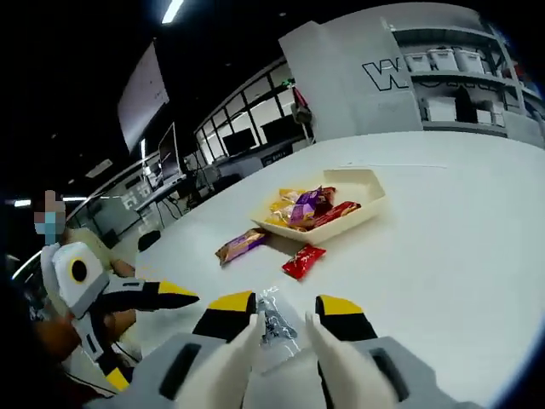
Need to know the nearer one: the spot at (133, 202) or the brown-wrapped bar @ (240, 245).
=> brown-wrapped bar @ (240, 245)
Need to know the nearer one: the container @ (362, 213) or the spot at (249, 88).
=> container @ (362, 213)
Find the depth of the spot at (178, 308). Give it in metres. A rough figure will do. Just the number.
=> 0.18
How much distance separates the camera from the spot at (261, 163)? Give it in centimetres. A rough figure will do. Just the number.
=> 224
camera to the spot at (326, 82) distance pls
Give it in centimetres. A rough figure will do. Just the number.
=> 203
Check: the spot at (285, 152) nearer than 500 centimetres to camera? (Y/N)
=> Y
